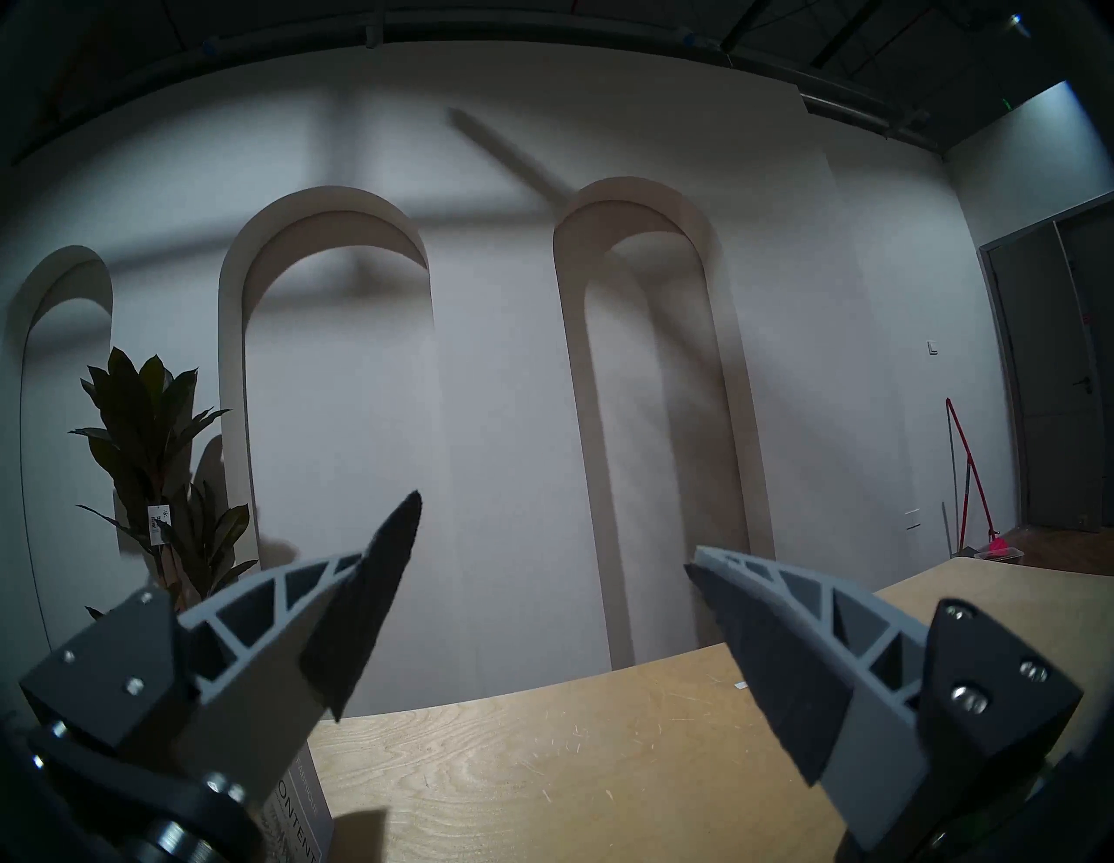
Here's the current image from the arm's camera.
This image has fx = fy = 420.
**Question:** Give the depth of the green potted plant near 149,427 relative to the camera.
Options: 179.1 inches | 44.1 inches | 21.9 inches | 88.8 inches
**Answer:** 44.1 inches

